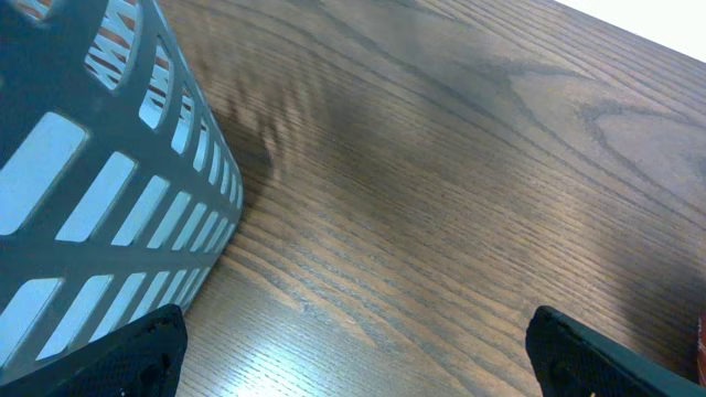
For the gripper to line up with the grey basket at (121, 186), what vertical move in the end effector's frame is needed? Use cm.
up by 3.2 centimeters

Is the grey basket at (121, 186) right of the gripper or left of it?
left

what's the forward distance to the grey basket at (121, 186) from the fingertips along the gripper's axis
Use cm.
1.9 centimeters

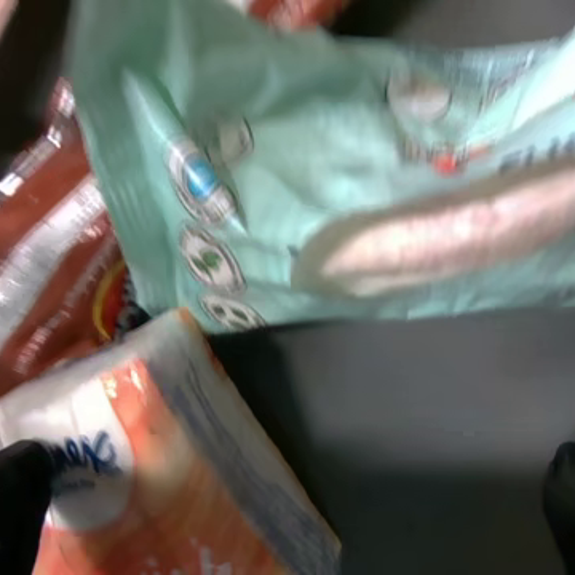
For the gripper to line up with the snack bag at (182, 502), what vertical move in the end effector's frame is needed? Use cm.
down by 0.3 centimeters

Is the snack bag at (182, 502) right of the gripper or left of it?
left

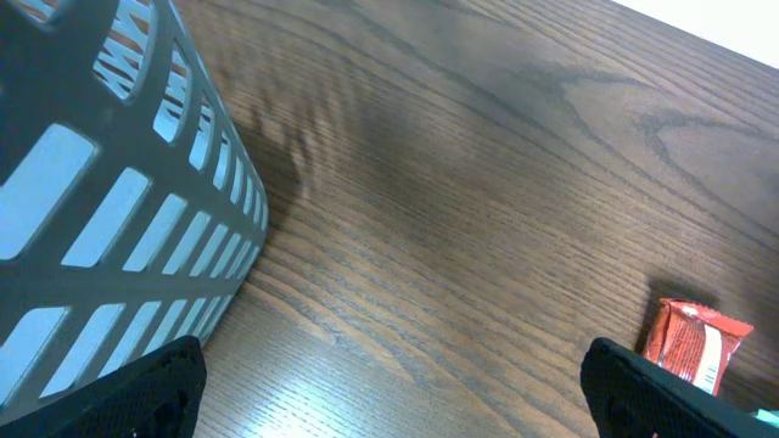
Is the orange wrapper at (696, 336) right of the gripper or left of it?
right

